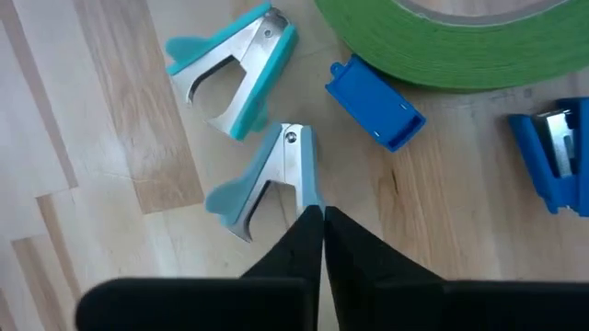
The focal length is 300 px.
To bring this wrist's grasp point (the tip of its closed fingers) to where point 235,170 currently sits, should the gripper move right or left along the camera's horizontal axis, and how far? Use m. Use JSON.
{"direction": "left", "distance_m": 0.041}

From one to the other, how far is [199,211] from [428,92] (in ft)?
0.416

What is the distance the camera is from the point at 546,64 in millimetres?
86

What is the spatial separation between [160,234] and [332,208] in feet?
0.393

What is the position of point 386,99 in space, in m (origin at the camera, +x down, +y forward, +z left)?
(-0.023, 0.102, -0.031)

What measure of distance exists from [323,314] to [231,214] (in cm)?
7.1

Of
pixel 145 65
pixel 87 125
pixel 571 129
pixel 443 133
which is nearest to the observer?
pixel 571 129

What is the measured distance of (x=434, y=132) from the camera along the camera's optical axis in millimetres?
120

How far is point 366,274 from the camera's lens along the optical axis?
0.061 m

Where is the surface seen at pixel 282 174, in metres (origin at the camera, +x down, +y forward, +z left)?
(0.003, 0.129, 0.006)

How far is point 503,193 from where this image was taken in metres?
0.117

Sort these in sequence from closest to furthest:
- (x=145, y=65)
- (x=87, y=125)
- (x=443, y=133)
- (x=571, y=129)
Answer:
(x=571, y=129)
(x=443, y=133)
(x=145, y=65)
(x=87, y=125)

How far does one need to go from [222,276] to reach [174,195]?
53mm

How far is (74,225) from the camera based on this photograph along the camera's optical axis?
0.197 meters

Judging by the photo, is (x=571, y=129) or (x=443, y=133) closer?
(x=571, y=129)

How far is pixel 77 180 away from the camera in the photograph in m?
0.188

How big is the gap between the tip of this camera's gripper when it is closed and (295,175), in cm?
2.6

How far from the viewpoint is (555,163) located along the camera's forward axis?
99 millimetres

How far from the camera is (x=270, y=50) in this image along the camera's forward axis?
0.402ft

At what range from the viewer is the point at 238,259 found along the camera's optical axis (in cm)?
16.2

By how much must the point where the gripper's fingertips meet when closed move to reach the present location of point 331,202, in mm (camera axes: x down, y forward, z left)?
(-2, 30, -6)

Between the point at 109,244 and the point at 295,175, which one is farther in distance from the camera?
the point at 109,244

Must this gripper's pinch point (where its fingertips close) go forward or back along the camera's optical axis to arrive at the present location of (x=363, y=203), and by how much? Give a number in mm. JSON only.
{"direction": "forward", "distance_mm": 26}

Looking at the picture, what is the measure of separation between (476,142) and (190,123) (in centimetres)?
13.2

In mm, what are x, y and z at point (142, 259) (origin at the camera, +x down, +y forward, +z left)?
(57, 184, 95)

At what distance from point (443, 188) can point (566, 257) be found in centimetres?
5.2

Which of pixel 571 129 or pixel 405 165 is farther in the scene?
pixel 405 165
